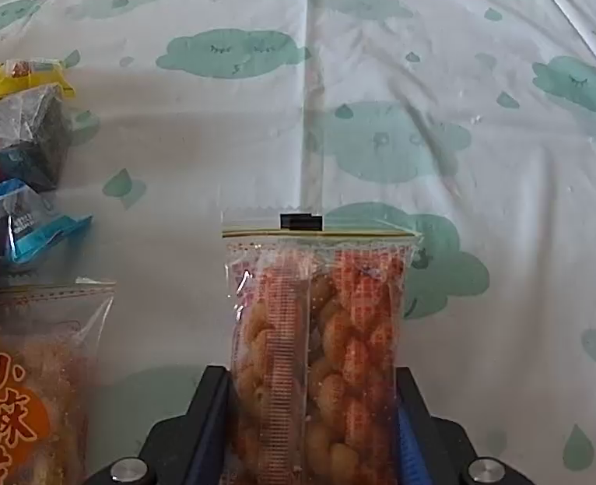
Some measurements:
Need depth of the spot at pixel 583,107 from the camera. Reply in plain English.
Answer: The distance from the camera to the spot at pixel 583,107 is 0.200 m.
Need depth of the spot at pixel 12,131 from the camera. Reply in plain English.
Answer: The distance from the camera to the spot at pixel 12,131 is 0.151 m.
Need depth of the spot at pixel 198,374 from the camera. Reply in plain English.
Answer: The distance from the camera to the spot at pixel 198,374 is 0.130 m.
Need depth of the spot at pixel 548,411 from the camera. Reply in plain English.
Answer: The distance from the camera to the spot at pixel 548,411 is 0.121 m.
